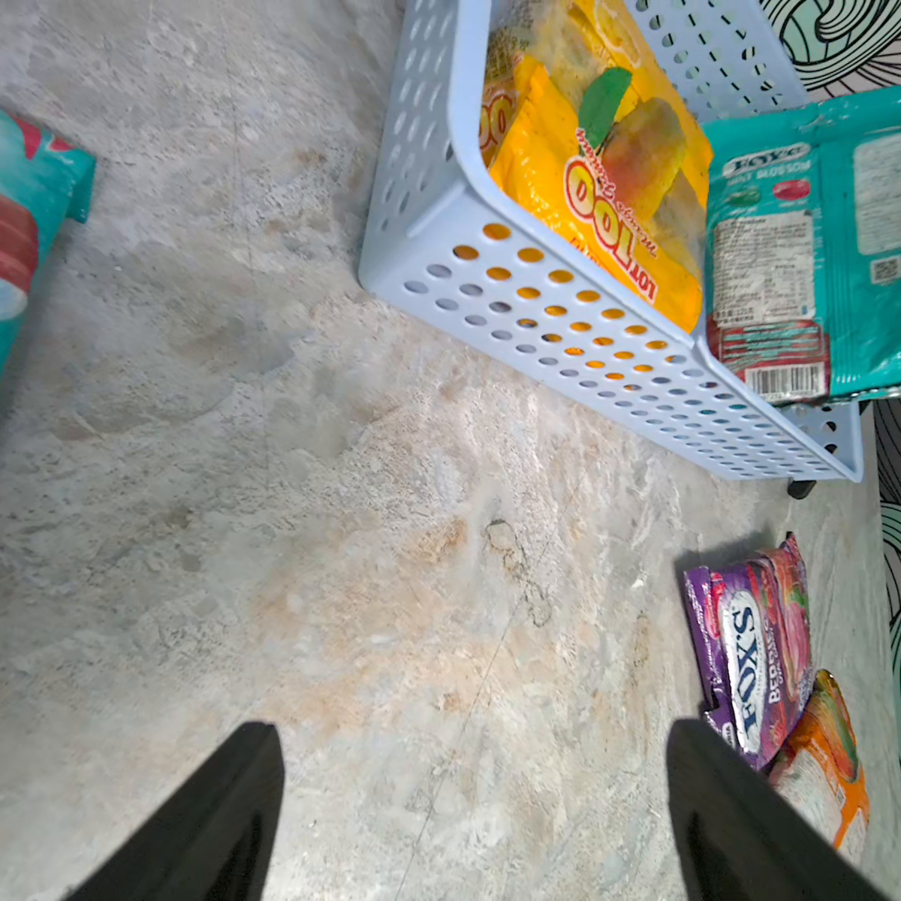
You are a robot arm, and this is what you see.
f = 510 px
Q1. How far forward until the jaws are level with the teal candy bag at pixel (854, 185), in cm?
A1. It's 25.6 cm.

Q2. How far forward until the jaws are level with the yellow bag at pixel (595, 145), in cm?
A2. It's 20.8 cm.

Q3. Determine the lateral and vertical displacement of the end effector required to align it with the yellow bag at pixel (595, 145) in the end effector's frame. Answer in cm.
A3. The in-plane displacement from the gripper axis to the yellow bag at pixel (595, 145) amounts to 5.6 cm to the right and 10.4 cm up.

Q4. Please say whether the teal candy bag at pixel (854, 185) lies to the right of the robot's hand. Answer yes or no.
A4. yes

